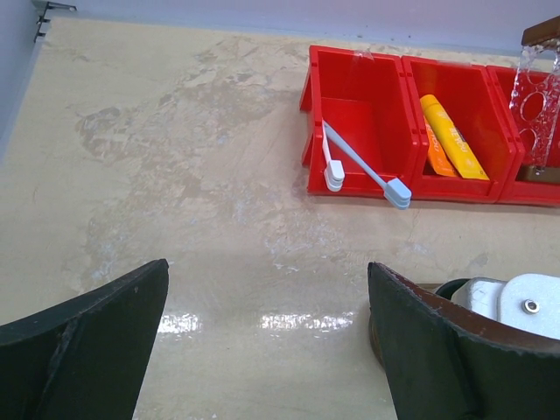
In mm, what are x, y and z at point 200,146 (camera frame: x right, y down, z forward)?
(-107, -83, 429)

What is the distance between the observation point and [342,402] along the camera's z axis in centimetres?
32.9

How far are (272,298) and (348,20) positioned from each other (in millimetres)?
477

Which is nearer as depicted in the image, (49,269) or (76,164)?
(49,269)

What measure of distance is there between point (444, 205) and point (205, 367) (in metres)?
0.346

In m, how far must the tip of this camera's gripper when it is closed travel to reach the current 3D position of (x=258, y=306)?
0.222

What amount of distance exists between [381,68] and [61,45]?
17.27 inches

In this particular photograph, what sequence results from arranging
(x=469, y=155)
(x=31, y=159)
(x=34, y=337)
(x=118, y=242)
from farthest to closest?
(x=469, y=155)
(x=31, y=159)
(x=118, y=242)
(x=34, y=337)

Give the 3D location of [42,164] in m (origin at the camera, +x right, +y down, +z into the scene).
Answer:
(-0.280, -0.055, 0.389)

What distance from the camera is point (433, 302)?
9.6 cm

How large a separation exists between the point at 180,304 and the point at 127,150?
201 mm

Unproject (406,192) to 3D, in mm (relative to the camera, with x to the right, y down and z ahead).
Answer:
(122, -21, 345)

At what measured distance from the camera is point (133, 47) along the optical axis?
1.590 ft

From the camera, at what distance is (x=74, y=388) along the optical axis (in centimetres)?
8.1

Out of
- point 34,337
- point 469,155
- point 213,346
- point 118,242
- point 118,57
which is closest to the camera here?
point 34,337

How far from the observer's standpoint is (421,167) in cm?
38.8

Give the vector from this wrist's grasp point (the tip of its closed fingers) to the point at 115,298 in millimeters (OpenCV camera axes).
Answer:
(-42, 1, -48)

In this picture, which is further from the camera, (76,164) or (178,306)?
(76,164)

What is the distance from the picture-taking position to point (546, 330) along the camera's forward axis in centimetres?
12.6

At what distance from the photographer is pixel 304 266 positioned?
382 mm

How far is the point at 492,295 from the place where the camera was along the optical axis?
0.137m

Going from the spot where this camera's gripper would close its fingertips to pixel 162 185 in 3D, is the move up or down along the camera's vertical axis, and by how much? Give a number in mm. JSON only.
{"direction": "up", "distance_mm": 56}

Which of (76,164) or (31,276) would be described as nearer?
(31,276)

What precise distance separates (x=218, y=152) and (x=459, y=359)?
392 mm

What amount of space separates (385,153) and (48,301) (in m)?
0.414

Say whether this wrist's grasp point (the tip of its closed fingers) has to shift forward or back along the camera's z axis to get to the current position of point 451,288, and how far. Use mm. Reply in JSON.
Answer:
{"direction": "forward", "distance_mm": 127}

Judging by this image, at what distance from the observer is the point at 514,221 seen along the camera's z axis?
1.471 ft
